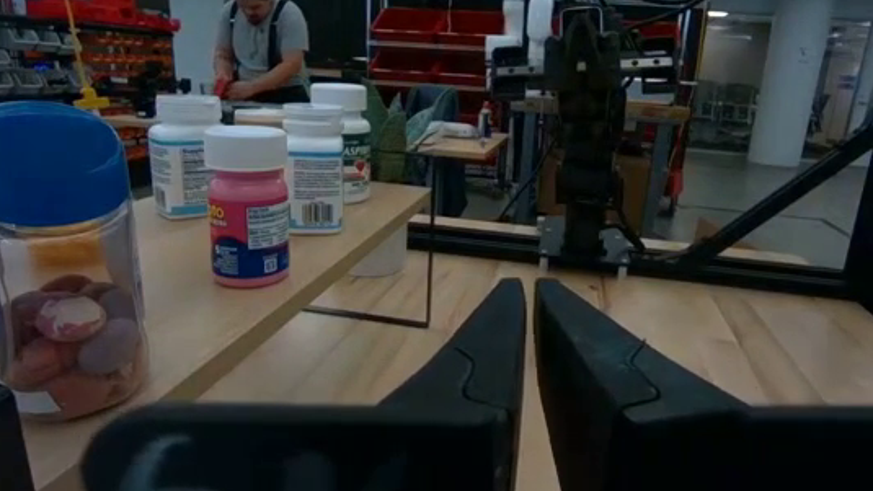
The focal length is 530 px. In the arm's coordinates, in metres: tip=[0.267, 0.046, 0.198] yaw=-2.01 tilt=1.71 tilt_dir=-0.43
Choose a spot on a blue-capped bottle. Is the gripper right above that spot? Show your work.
Blue-capped bottle: at (48, 209)
Where the gripper would land: below the image
Gap right in the image ≈ -0.135 m
Gap up in the image ≈ 0.040 m
Image right, in the arm's axes = (cos(yaw), sin(yaw)) = (cos(-2.01), sin(-2.01)) = (-0.425, -0.905)
Image up, in the arm's axes = (-sin(yaw), cos(yaw)) = (0.905, -0.425)
Move = gap right * image right + gap up * image up = -0.135 * (-0.425, -0.905) + 0.040 * (0.905, -0.425) = (0.094, 0.105) m
Goal = tip + move = (0.267, 0.046) + (0.094, 0.105) = (0.361, 0.151) m
Distance to move = sqrt(0.094^2 + 0.105^2) = 0.141 m
Lined up (within 0.02 m)? 0.141 >= 0.02, so no
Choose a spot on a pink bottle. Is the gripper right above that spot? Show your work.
Pink bottle: at (243, 147)
Where the gripper would land: below the image
Gap right in the image ≈ -0.128 m
Gap up in the image ≈ 0.148 m
Image right, in the arm's axes = (cos(yaw), sin(yaw)) = (cos(-2.01), sin(-2.01)) = (-0.425, -0.905)
Image up, in the arm's axes = (-sin(yaw), cos(yaw)) = (0.905, -0.425)
Move = gap right * image right + gap up * image up = -0.128 * (-0.425, -0.905) + 0.148 * (0.905, -0.425) = (0.188, 0.053) m
Goal = tip + move = (0.267, 0.046) + (0.188, 0.053) = (0.455, 0.099) m
Distance to move = sqrt(0.188^2 + 0.053^2) = 0.195 m
Lined up (within 0.02 m)? 0.195 >= 0.02, so no
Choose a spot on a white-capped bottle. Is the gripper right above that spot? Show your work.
White-capped bottle: at (185, 111)
Where the gripper would land: below the image
Gap right in the image ≈ -0.220 m
Gap up in the image ≈ 0.260 m
Image right, in the arm's axes = (cos(yaw), sin(yaw)) = (cos(-2.01), sin(-2.01)) = (-0.425, -0.905)
Image up, in the arm's axes = (-sin(yaw), cos(yaw)) = (0.905, -0.425)
Move = gap right * image right + gap up * image up = -0.220 * (-0.425, -0.905) + 0.260 * (0.905, -0.425) = (0.329, 0.089) m
Goal = tip + move = (0.267, 0.046) + (0.329, 0.089) = (0.596, 0.135) m
Distance to move = sqrt(0.329^2 + 0.089^2) = 0.341 m
Lined up (within 0.02 m)? 0.341 >= 0.02, so no
